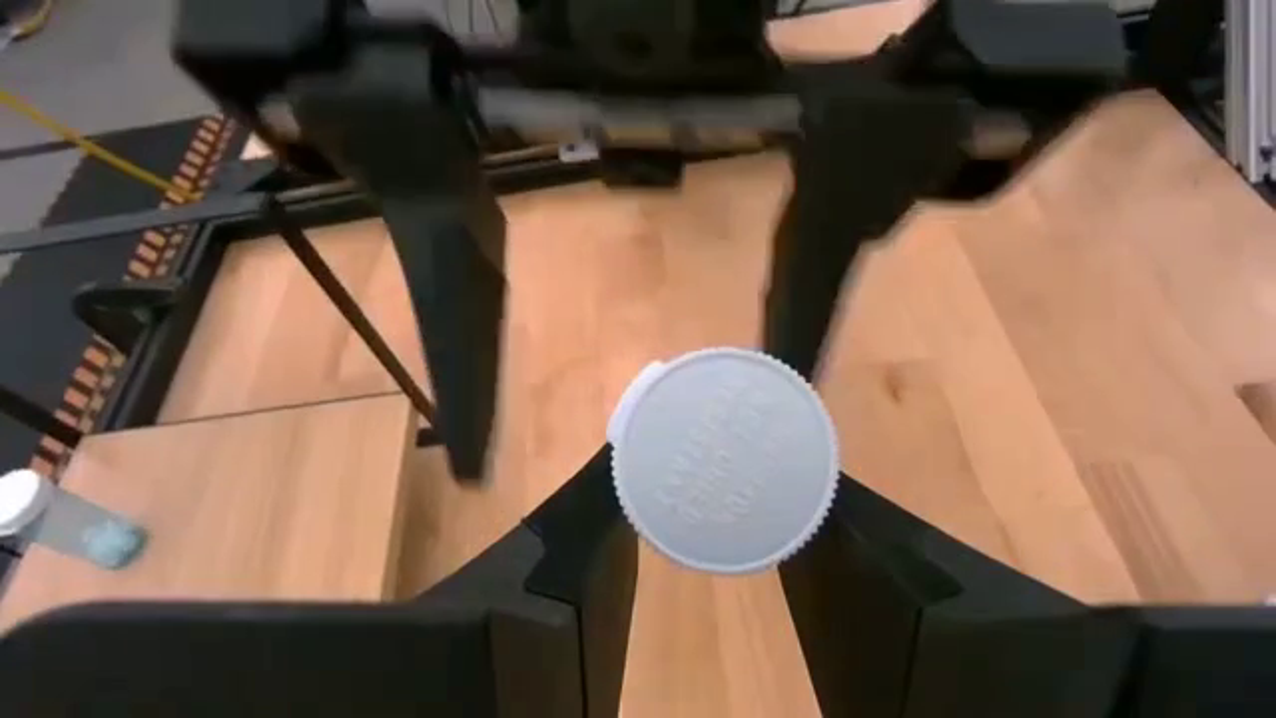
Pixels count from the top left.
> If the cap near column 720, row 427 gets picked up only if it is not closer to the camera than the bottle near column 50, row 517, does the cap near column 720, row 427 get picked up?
no
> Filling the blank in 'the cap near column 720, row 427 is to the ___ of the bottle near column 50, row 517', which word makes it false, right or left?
left
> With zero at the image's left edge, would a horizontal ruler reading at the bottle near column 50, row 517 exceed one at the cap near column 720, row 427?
no
